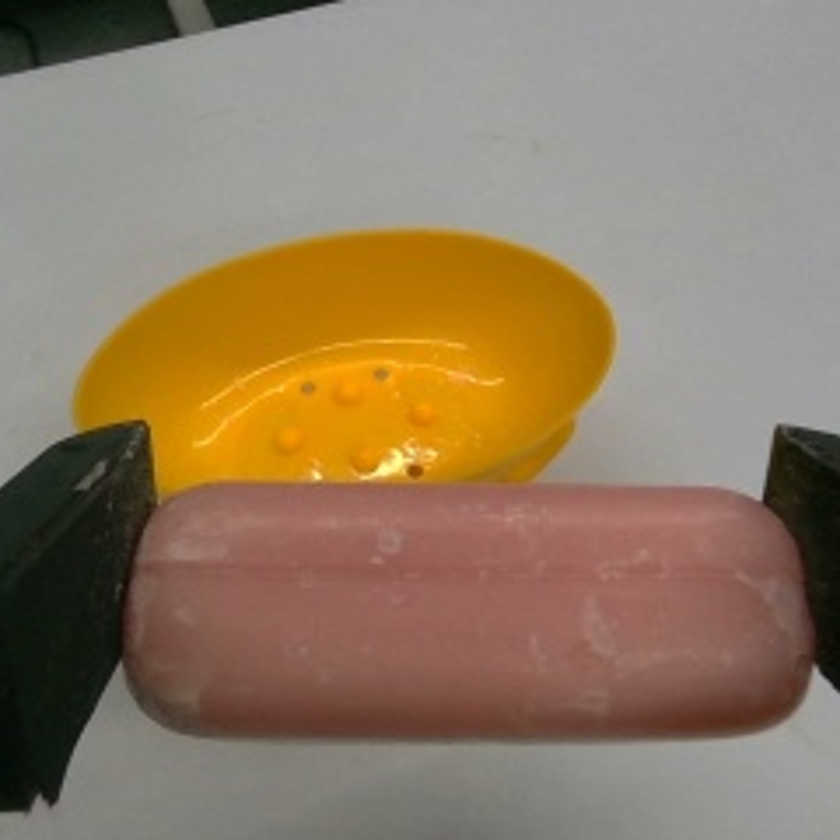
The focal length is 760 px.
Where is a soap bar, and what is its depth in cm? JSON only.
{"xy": [358, 610], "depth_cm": 7.7}
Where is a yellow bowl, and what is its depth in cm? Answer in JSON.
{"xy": [372, 355], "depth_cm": 21.3}
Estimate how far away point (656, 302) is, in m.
0.26
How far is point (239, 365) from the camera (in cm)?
20.4
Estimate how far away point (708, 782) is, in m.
0.18
